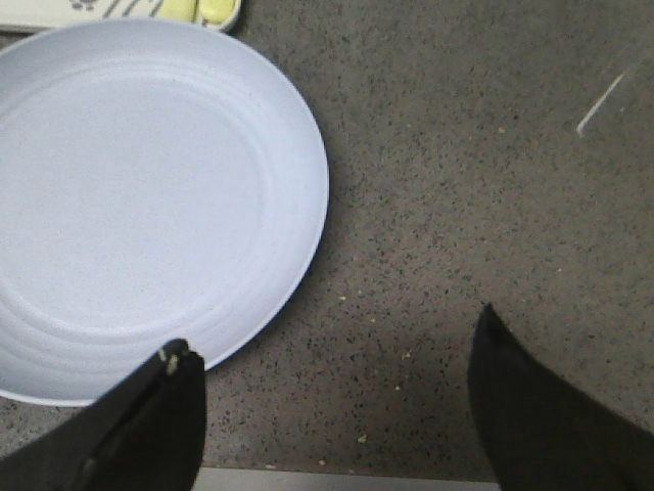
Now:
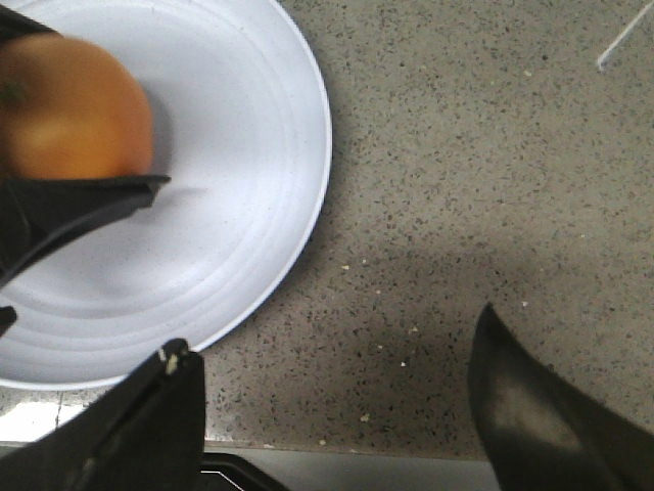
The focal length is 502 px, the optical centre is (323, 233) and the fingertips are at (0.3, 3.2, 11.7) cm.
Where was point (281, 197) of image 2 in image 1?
[283, 235]
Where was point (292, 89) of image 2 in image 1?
[294, 143]
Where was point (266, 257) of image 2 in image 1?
[268, 288]
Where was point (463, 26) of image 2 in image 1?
[443, 92]
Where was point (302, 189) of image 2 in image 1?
[302, 228]
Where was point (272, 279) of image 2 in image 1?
[274, 305]
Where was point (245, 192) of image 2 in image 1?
[251, 231]
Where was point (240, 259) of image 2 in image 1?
[245, 290]
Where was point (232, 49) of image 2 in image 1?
[242, 111]
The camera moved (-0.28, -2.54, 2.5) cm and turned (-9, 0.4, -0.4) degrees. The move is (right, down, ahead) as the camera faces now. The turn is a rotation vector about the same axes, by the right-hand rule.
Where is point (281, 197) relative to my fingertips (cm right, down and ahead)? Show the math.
Match in image 1: (283, 235)
Lens distortion: small
Corrected for the turn = (283, 235) rotated by (9, -0.4, 0.4) degrees = (279, 155)
Parallax in y = 155 - 197 = -42 px
Pixels from centre = 155 - 233 = -78 px
Depth = (focal length * move down - pixels from centre * move ahead) / parallax = (502 * (-2.54) - (-78) * 2.5) / (-42) = (-1275.08 - (-195)) / (-42) = -1080.08 / (-42) = 25.7 cm
Right of the camera = (x - centre x) * depth / focal length = (281 - 323) * 25.7 / 502 = -2.2 cm
Down from the camera = (y - centre y) * depth / focal length = (197 - 233) * 25.7 / 502 = -1.8 cm
Offset = (right, down, depth) - fingertips = (-2.2, -1.8, 25.7) - (0.3, 3.2, 11.7) = (-2.5, -5.0, 14.0) cm
Between the fingers? no
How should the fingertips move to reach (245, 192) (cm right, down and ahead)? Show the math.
Match in image 1: (251, 231)
Lens distortion: small
Corrected for the turn = (251, 231) rotated by (9, -0.4, 0.4) degrees = (247, 151)
Parallax in y = 151 - 192 = -41 px
Pixels from centre = 151 - 233 = -82 px
Depth = (focal length * move down - pixels from centre * move ahead) / parallax = (502 * (-2.54) - (-82) * 2.5) / (-41) = (-1275.08 - (-205)) / (-41) = -1070.08 / (-41) = 26.1 cm
Right of the camera = (x - centre x) * depth / focal length = (245 - 323) * 26.1 / 502 = -4.1 cm
Down from the camera = (y - centre y) * depth / focal length = (192 - 233) * 26.1 / 502 = -2.1 cm
Offset = (right, down, depth) - fingertips = (-4.1, -2.1, 26.1) - (0.3, 3.2, 11.7) = (-4.4, -5.3, 14.4) cm
Between the fingers? no
